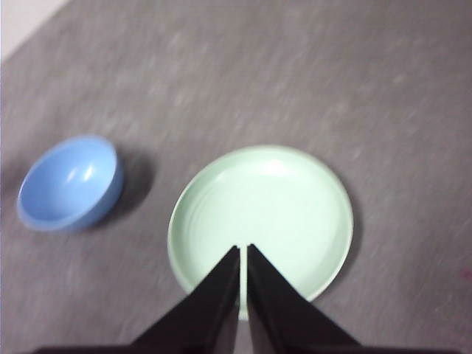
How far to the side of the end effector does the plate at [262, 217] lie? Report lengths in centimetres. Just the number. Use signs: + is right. 2.4
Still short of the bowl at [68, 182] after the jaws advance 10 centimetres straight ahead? Yes.
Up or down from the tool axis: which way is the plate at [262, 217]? down
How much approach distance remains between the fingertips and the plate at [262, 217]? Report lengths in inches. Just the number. 9.5
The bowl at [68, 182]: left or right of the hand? left
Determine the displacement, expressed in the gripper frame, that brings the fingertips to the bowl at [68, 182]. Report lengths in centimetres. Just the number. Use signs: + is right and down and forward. -25.0, 11.1, 34.3
